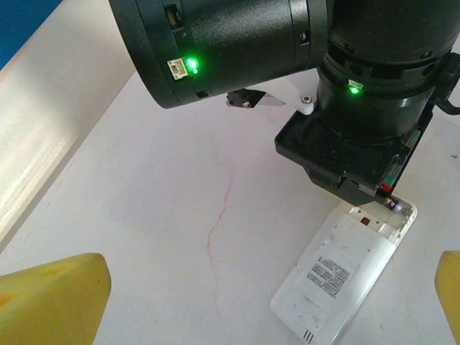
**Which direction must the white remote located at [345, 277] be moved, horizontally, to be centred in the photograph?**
left

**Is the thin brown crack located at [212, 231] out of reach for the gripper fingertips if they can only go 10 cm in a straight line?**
Yes

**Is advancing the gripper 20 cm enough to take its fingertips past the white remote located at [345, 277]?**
Yes

